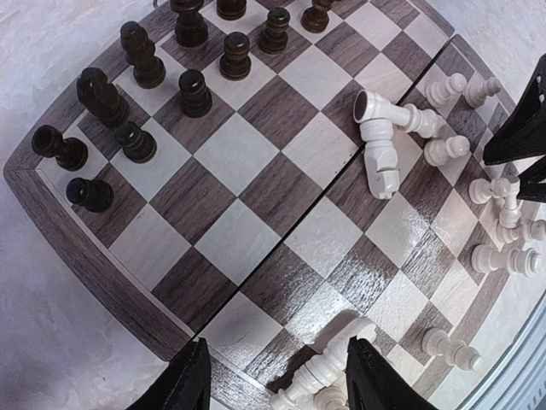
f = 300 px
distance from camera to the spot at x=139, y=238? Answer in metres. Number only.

0.132

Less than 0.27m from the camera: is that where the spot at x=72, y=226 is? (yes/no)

yes

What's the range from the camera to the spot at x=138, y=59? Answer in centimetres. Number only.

11.4

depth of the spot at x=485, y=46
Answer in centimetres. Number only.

21.1

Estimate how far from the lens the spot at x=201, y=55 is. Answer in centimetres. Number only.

14.4

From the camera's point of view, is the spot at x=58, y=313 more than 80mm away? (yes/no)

yes

